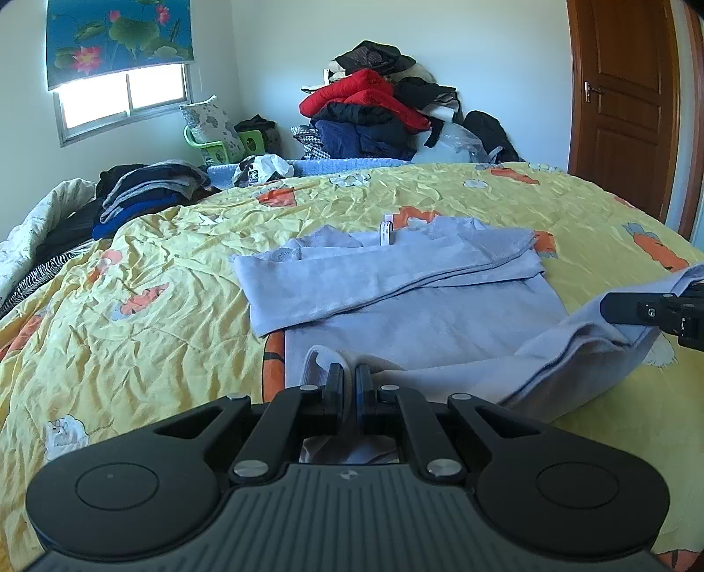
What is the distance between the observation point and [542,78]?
1.528 meters

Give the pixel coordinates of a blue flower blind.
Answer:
[118,39]

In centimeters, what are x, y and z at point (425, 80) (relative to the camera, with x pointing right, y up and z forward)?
(49.2, 135.0, 174.8)

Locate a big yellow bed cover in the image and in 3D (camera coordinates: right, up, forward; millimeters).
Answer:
[154,317], at (-239, -31, 354)

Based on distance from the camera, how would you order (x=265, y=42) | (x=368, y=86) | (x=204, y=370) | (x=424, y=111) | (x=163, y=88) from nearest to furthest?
(x=204, y=370) → (x=368, y=86) → (x=424, y=111) → (x=163, y=88) → (x=265, y=42)

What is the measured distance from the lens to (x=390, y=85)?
1533 millimetres

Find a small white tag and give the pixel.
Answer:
(387, 231)

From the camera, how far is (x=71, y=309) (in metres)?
0.376

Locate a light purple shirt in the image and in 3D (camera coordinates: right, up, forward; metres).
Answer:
[422,308], at (0.075, -0.016, 0.329)

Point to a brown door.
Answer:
[624, 92]

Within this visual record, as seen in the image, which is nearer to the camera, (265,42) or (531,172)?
(531,172)

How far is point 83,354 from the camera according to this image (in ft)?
0.975

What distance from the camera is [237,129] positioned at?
235.1 cm

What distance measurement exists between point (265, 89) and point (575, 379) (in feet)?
9.712

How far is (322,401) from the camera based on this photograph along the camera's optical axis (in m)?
0.104

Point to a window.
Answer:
(123, 103)

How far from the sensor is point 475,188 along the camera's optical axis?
0.668 meters

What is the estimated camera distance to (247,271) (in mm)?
366

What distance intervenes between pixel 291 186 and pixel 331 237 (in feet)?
1.113

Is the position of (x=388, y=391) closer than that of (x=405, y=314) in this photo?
Yes

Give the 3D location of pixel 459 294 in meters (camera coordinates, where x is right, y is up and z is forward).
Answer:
(0.120, -0.002, 0.345)

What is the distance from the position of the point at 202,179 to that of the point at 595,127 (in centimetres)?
229.1

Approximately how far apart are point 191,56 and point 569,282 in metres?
2.826
